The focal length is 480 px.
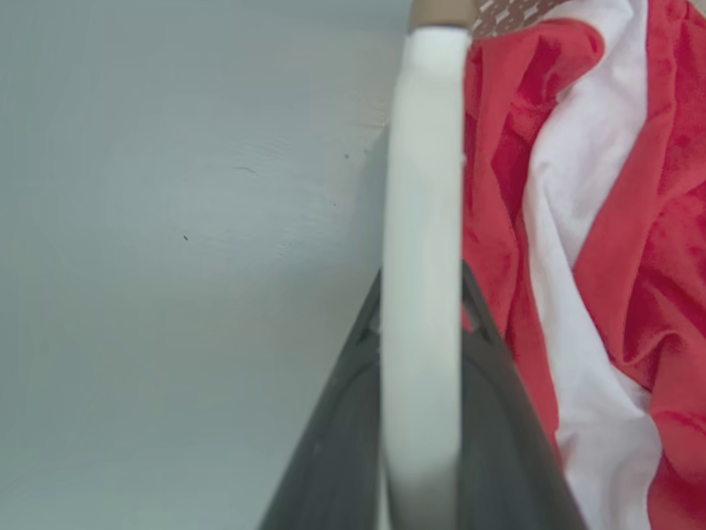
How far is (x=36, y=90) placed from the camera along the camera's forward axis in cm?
22.5

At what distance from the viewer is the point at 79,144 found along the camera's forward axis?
0.228 metres

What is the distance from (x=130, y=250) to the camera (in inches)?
9.08

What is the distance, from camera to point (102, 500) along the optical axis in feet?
0.804

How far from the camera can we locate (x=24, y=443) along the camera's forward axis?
24.1 centimetres

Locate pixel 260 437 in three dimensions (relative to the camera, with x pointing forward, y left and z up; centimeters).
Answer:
(24.3, 4.3, -8.2)

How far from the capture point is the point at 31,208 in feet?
0.760

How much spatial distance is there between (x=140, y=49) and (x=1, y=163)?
80 millimetres

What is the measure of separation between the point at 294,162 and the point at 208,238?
5.3 cm

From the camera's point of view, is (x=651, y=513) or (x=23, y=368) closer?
(x=651, y=513)

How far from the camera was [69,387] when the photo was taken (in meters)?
0.236

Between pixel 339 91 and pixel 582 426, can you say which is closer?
pixel 582 426

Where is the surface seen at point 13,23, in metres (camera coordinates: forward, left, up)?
(0.221, 0.151, 0.108)

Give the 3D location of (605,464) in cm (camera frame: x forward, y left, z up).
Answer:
(15.3, -8.2, -6.6)

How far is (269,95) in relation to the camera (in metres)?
0.228

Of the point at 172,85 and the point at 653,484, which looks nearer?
the point at 653,484

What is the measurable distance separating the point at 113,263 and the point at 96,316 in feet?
0.082

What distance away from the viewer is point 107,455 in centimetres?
24.1

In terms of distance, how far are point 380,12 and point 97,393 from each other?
21.8cm

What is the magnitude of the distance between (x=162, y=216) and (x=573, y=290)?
0.585 feet

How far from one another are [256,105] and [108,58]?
68 mm
